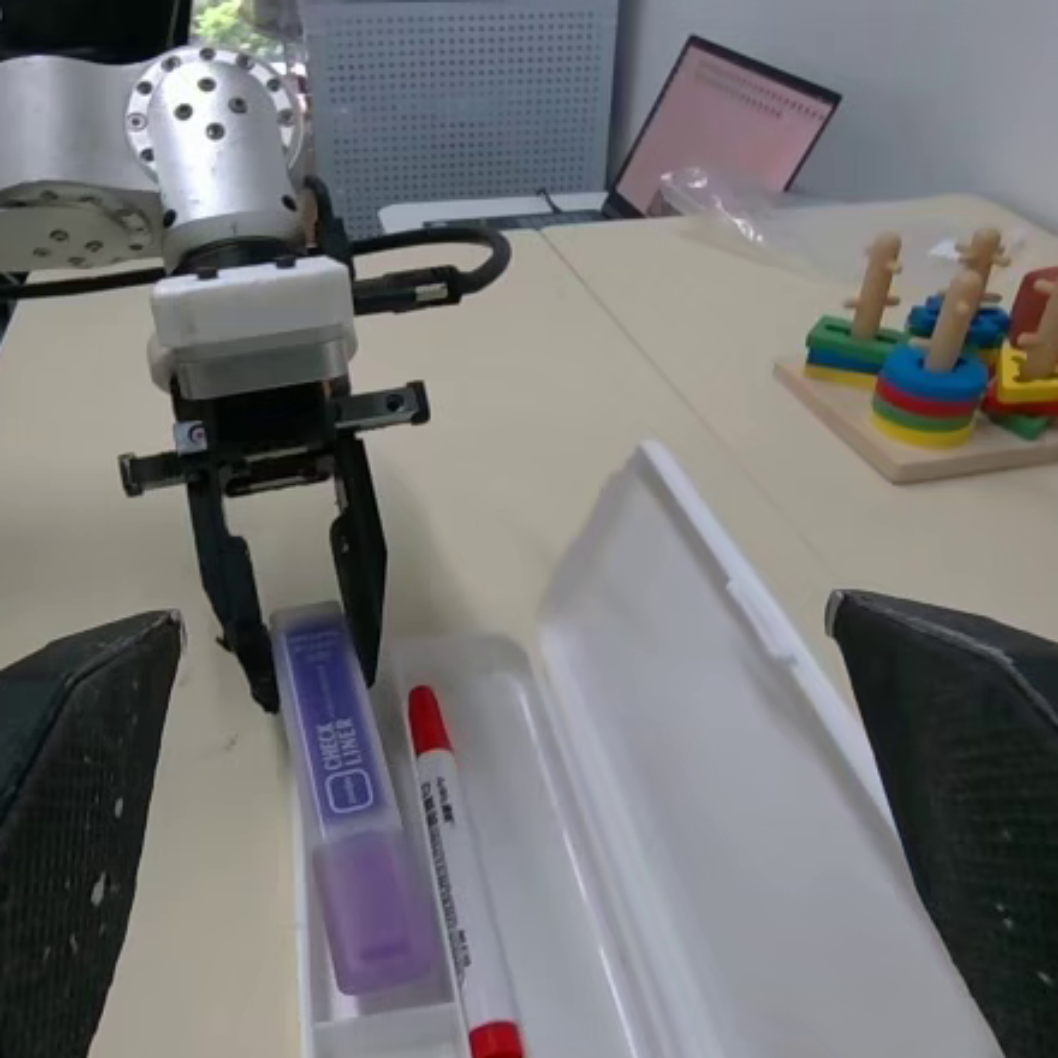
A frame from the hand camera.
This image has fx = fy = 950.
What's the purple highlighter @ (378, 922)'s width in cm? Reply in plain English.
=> Just about 2.7 cm.
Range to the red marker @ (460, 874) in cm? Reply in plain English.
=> Depth: 29.1 cm.
